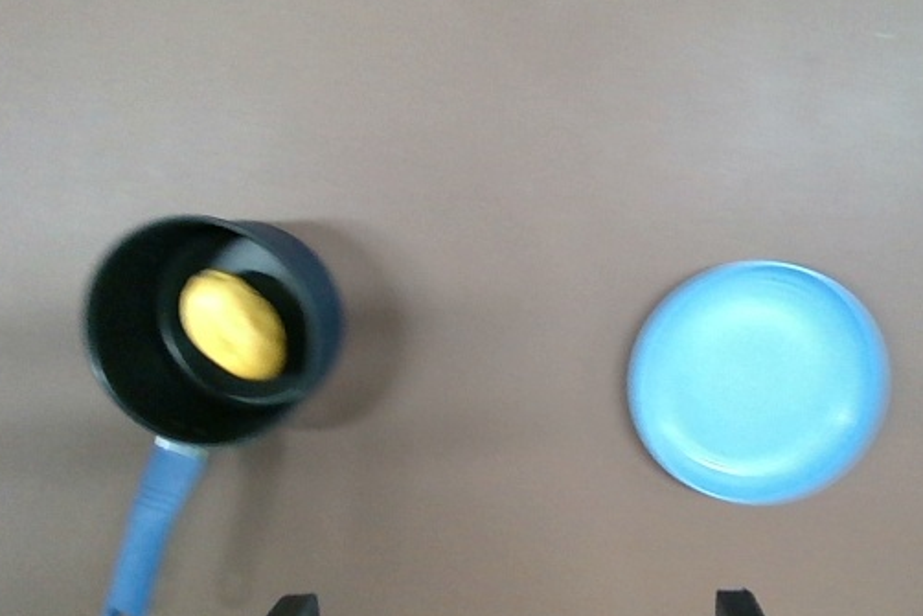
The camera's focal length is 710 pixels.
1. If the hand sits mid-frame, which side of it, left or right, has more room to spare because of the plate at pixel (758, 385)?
left
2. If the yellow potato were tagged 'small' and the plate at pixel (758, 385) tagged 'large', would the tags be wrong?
no
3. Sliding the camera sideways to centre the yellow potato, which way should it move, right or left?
left
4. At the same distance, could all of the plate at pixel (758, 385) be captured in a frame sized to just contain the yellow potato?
no
